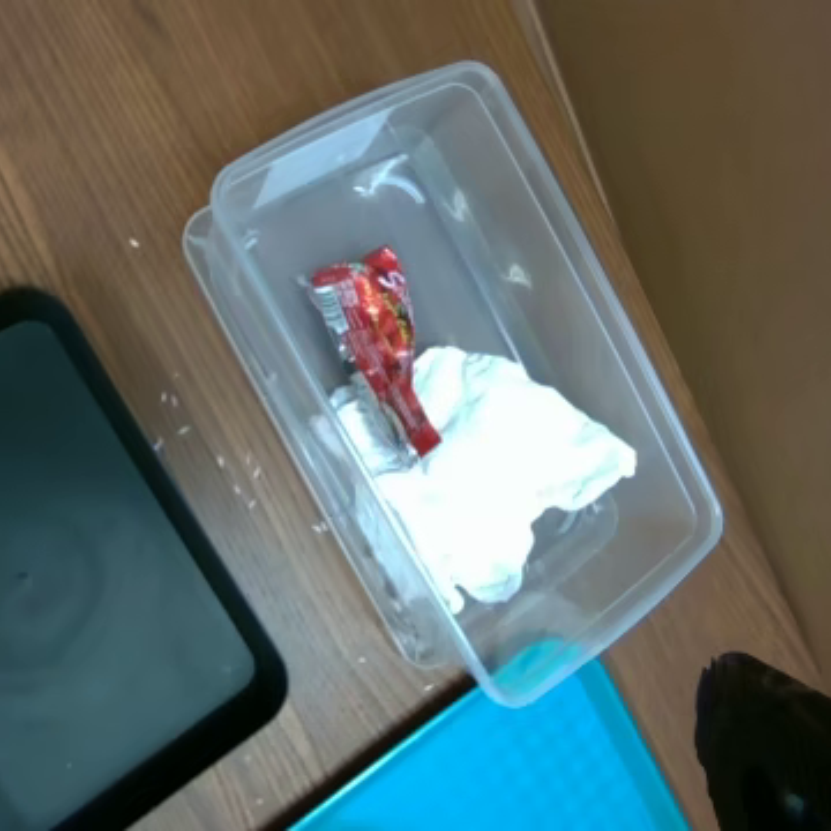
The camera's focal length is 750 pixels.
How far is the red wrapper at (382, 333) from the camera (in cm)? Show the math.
Actual size ≈ 12.9 cm
Endpoints: (347, 263), (438, 445)
Size in the image = √((438 - 347)² + (445 - 263)²) = 203 px
Distance = focal length · actual size / size in the image = 750 · 12.9 / 203 = 47.7 cm
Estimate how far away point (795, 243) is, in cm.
46.2
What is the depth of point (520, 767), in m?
0.501
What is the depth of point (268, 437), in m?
0.465
